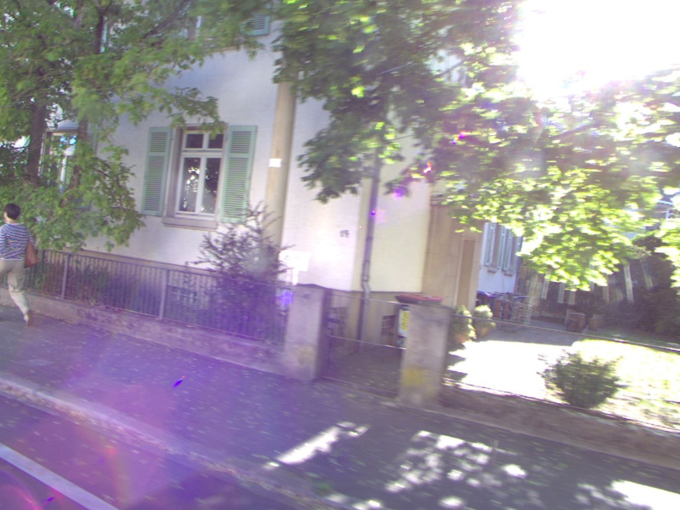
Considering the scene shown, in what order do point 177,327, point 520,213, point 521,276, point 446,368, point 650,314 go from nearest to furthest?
point 446,368 < point 177,327 < point 520,213 < point 650,314 < point 521,276

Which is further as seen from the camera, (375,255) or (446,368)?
(375,255)

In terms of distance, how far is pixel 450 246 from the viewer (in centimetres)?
1124

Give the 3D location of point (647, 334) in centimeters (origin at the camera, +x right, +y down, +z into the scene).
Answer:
(1145, 285, 1971)

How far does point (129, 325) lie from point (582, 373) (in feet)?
19.7

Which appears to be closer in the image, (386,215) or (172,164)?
(386,215)

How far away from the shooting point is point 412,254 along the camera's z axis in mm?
10709

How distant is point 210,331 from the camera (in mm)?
7229

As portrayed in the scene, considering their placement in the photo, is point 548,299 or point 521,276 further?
point 521,276

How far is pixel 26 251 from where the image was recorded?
731 cm

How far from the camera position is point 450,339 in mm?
5686

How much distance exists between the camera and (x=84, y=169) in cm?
694

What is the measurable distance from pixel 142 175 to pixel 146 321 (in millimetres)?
4284

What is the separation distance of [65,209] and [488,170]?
6693 millimetres

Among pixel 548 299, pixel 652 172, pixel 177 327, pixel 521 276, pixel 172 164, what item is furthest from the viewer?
pixel 521 276

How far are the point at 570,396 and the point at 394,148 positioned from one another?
3.03m

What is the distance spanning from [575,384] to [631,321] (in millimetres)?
17826

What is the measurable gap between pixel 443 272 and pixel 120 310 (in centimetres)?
656

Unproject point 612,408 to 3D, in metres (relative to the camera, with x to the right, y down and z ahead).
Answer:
(3.04, 1.66, 5.87)

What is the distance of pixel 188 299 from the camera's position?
8257 millimetres

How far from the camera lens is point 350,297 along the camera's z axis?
26.9 ft

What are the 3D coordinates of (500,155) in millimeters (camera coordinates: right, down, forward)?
(1550, -922, 5088)

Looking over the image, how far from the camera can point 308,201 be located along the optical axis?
28.7 ft
